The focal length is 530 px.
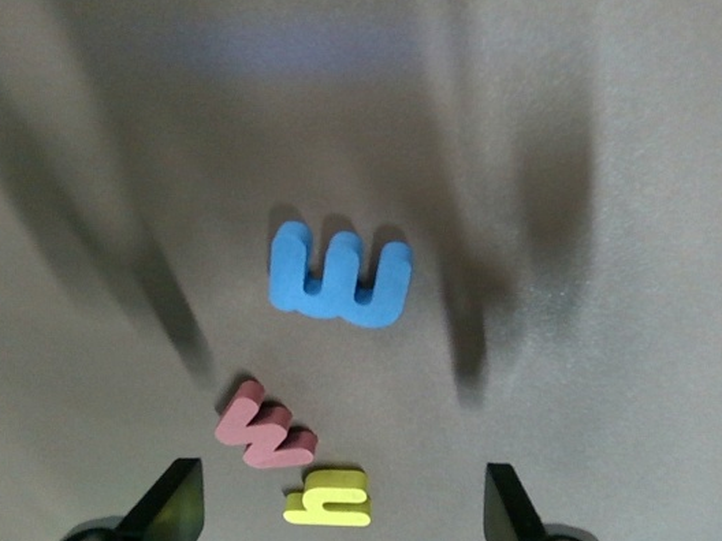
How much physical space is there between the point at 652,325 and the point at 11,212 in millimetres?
180

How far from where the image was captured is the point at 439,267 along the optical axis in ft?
0.47

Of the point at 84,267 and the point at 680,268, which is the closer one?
the point at 680,268

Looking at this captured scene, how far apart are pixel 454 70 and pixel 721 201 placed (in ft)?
0.23

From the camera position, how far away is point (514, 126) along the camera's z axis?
0.12 m

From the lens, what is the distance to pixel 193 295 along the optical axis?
15.7cm

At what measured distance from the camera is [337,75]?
12.0cm

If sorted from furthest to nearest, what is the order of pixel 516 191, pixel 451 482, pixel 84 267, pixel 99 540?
pixel 451 482, pixel 84 267, pixel 516 191, pixel 99 540

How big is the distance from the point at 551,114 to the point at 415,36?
0.114 ft

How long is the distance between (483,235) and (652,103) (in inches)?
1.87

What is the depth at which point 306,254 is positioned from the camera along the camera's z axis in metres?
0.14

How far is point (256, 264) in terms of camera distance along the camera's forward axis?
14.8cm

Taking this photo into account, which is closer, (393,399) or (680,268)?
(680,268)

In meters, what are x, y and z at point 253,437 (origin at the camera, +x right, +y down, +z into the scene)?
(-0.036, 0.056, 0.176)

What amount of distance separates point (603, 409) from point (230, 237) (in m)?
0.12

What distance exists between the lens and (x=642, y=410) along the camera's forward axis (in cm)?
15.9

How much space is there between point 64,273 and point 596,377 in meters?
0.16

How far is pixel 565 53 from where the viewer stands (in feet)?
0.37

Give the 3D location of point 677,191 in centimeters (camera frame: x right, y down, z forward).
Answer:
(7.5, -1.9, 12.3)

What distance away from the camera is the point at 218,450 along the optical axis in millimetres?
193

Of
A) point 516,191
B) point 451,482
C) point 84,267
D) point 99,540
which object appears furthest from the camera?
point 451,482

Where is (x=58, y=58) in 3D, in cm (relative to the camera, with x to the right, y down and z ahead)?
(-7.0, -4.9, 12.5)

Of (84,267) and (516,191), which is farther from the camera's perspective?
(84,267)
